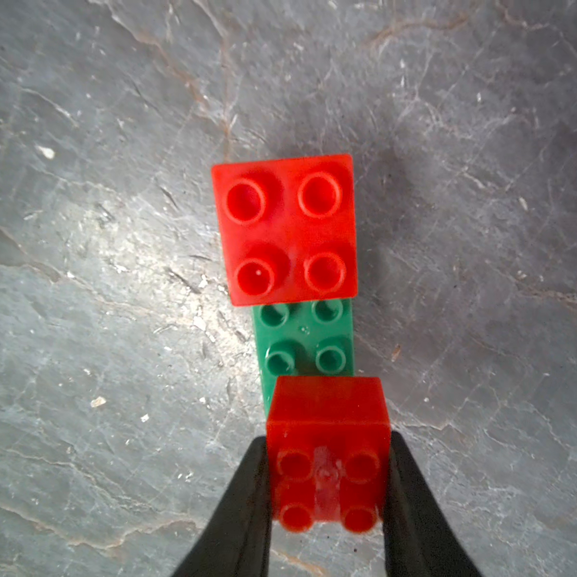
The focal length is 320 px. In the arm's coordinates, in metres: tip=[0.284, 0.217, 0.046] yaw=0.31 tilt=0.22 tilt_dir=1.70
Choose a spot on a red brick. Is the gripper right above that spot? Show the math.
Red brick: pixel (325, 407)
Going straight down, the gripper lands at: (325, 465)
Error right in the picture ≈ -0.001 m
Error up in the picture ≈ 0.020 m
Picture right, in the arm's axes = (cos(yaw), sin(yaw)) = (cos(0.31), sin(0.31)) = (0.952, 0.305)
Picture up, in the arm's axes = (-sin(yaw), cos(yaw)) = (-0.305, 0.952)
Move = error right · picture right + error up · picture up = -0.001 · (0.952, 0.305) + 0.020 · (-0.305, 0.952) = (-0.007, 0.019) m
New position = tip + move = (0.284, 0.217) + (-0.007, 0.019) = (0.277, 0.236) m
Distance to move = √((-0.007)² + 0.019²) = 0.02025 m
Lined up (within 0.02 m)? 0.02025 ≥ 0.02, so no
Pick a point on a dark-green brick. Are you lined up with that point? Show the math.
Dark-green brick: pixel (304, 340)
Going straight down, the gripper lands at: (325, 465)
Error right in the picture ≈ -0.007 m
Error up in the picture ≈ 0.031 m
Picture right, in the arm's axes = (cos(yaw), sin(yaw)) = (cos(0.31), sin(0.31)) = (0.952, 0.305)
Picture up, in the arm's axes = (-sin(yaw), cos(yaw)) = (-0.305, 0.952)
Move = error right · picture right + error up · picture up = -0.007 · (0.952, 0.305) + 0.031 · (-0.305, 0.952) = (-0.016, 0.027) m
New position = tip + move = (0.284, 0.217) + (-0.016, 0.027) = (0.268, 0.244) m
Distance to move = √((-0.016)² + 0.027²) = 0.031 m
Lined up (within 0.02 m)? 0.031 ≥ 0.02, so no
